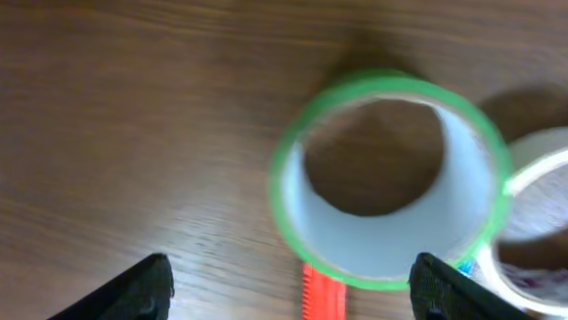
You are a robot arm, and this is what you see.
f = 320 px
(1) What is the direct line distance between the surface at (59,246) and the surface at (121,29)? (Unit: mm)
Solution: Approximately 164 millimetres.
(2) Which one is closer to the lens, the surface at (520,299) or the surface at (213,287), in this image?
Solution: The surface at (520,299) is nearer.
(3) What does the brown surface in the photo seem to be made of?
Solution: Dark wood
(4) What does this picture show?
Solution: A hollow ring with a green rim and a pale inside sits on a dark brown surface, with a white ring at the right, a red object below and black gripper tips at the bottom edge.
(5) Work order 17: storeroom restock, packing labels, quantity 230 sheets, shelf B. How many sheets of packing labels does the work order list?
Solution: 230 sheets
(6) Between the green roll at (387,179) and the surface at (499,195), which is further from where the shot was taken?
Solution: It would be the green roll at (387,179).
